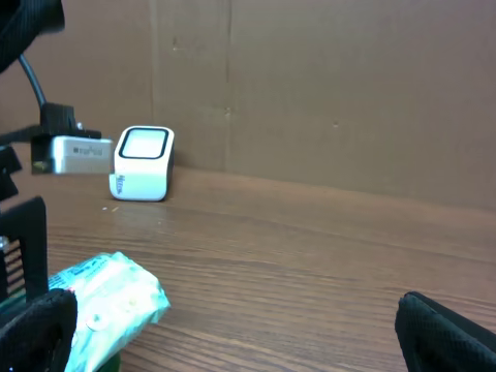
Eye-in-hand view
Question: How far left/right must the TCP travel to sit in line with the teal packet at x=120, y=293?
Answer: left: 7.2cm

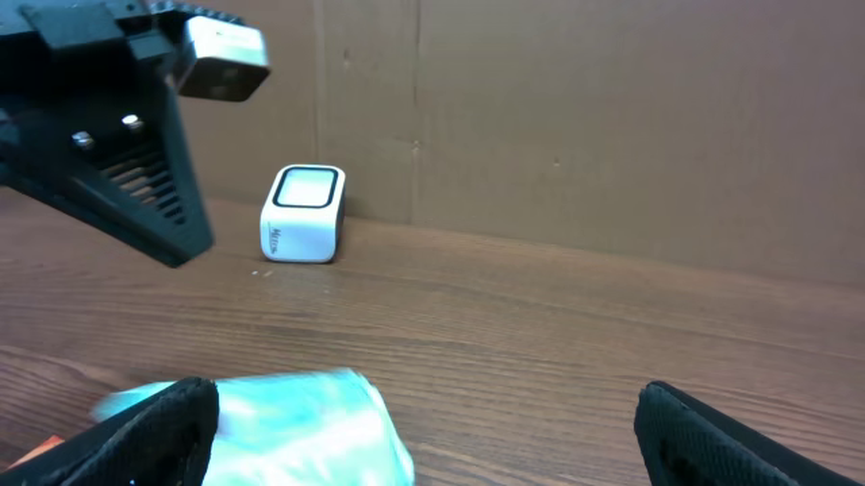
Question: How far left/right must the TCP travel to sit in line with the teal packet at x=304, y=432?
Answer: left: 8.4cm

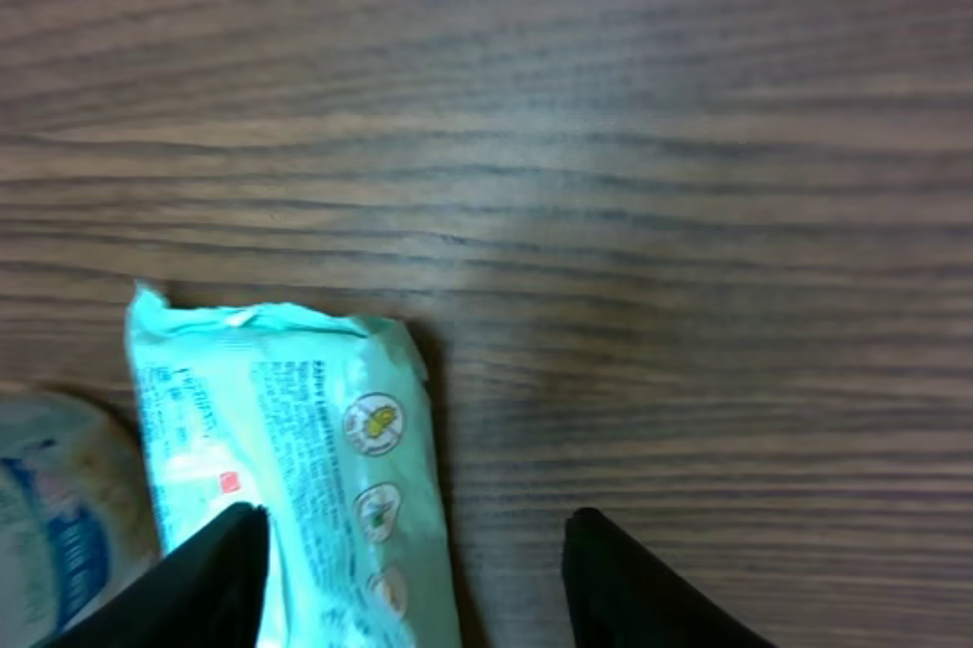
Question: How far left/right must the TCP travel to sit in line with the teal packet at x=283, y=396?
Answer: left: 2.9cm

